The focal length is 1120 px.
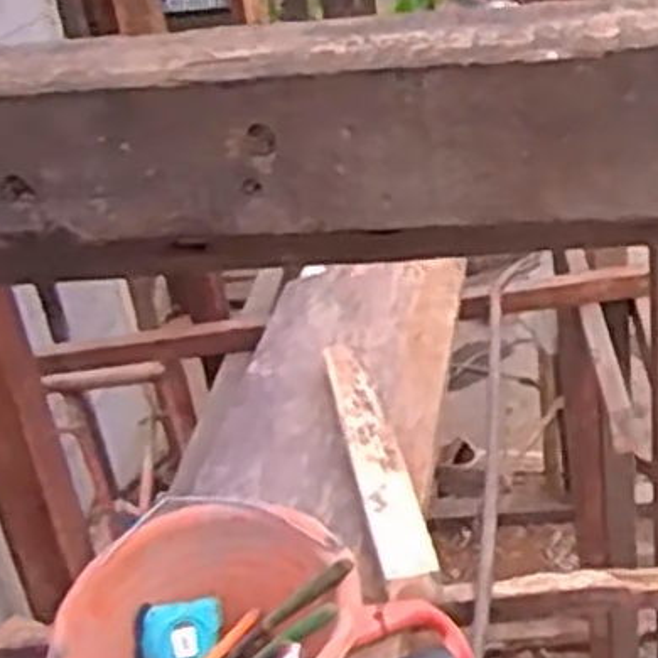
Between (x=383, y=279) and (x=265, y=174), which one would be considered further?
(x=383, y=279)

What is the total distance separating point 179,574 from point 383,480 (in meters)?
0.30

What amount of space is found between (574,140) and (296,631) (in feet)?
2.57

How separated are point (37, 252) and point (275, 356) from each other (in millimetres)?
1360

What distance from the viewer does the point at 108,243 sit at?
0.27 meters

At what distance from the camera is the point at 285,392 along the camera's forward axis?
1.55m

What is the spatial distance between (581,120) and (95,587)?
89.6cm

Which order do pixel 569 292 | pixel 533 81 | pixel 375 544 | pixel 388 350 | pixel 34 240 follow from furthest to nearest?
1. pixel 569 292
2. pixel 388 350
3. pixel 375 544
4. pixel 34 240
5. pixel 533 81

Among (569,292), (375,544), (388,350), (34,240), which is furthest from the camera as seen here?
(569,292)

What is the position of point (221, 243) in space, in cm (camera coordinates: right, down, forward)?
(-2.5, -2.0, 26.8)

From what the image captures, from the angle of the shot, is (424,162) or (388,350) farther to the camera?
(388,350)

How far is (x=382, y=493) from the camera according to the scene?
1.27 meters

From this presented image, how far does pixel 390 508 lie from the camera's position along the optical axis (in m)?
1.24

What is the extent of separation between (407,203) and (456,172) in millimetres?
13

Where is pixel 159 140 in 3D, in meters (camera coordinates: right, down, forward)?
(-0.037, -0.042, 0.249)

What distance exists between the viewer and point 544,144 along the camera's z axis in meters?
0.24

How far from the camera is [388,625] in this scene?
1133mm

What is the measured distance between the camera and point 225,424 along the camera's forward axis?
155.2 centimetres

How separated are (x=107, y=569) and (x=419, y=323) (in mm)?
727

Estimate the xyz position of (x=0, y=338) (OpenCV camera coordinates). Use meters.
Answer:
(-0.330, 0.007, 1.184)

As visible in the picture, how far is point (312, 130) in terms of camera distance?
9.54 inches

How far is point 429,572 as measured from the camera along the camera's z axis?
45.70 inches

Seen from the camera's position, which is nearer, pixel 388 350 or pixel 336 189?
pixel 336 189
